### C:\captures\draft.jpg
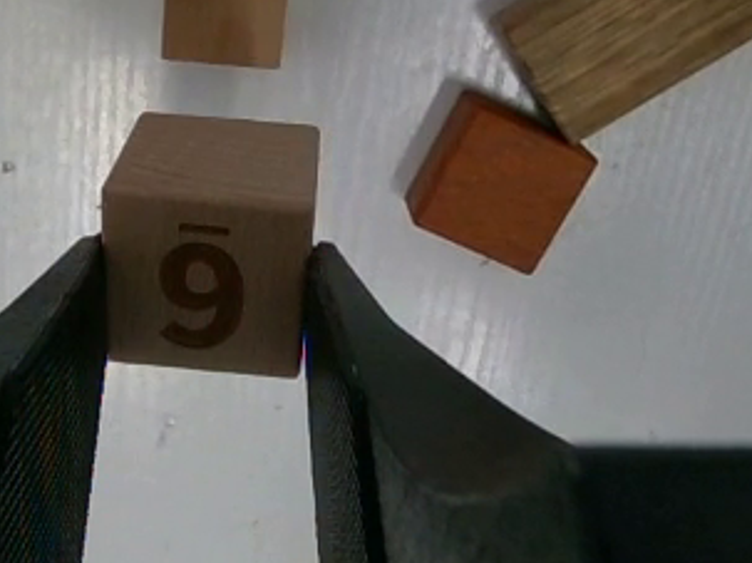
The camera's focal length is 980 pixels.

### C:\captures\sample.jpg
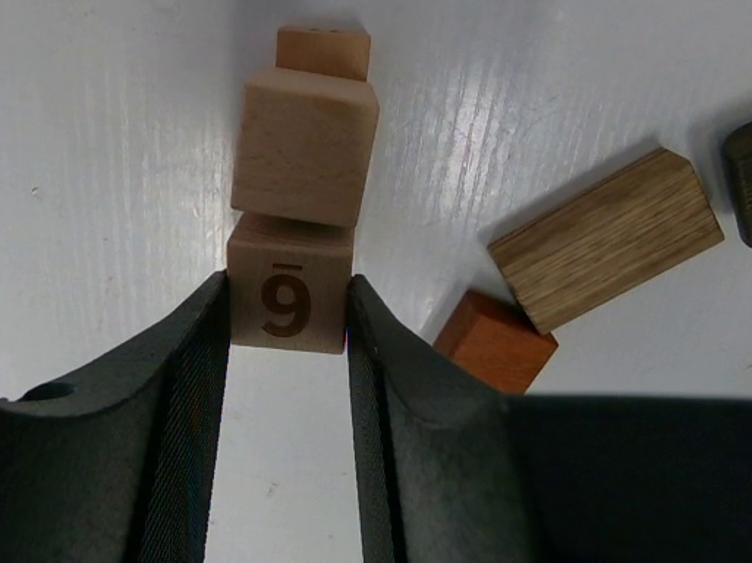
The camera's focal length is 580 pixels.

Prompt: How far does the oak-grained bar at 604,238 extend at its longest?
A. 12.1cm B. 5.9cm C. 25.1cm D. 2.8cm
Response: B

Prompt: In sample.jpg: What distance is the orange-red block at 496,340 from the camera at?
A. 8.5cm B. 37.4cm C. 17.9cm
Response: C

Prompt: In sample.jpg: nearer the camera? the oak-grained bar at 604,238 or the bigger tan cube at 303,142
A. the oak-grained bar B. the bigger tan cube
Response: B

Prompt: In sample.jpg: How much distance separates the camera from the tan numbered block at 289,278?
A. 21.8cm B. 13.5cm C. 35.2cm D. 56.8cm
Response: B

